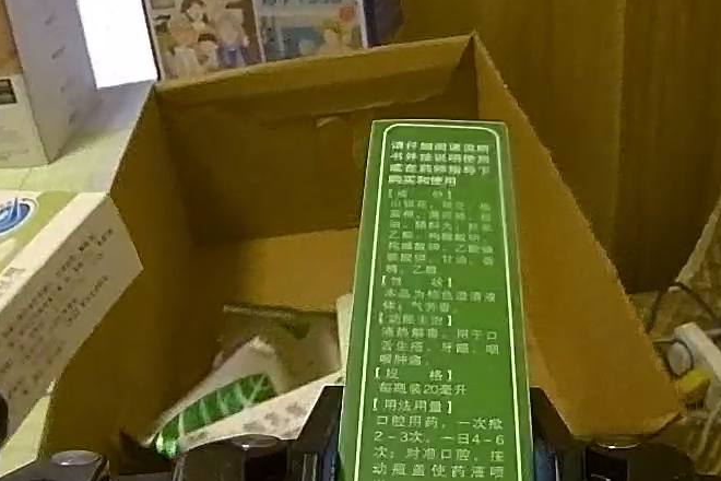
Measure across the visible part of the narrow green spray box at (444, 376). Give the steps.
True span ≈ 2.7 cm
Opposite edges: (345, 376), (528, 376)
Span in the image = 528 − 345 = 183 px
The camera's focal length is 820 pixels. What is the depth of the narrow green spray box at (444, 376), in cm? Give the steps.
Depth = focal length × true span / span in the image = 820 × 2.7 / 183 = 12.1 cm
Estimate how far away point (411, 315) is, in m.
0.129
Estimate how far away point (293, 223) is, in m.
0.560
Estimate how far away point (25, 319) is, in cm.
17.2
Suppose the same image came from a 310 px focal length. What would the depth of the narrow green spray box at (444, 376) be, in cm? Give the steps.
Depth = focal length × true span / span in the image = 310 × 2.7 / 183 = 4.6 cm
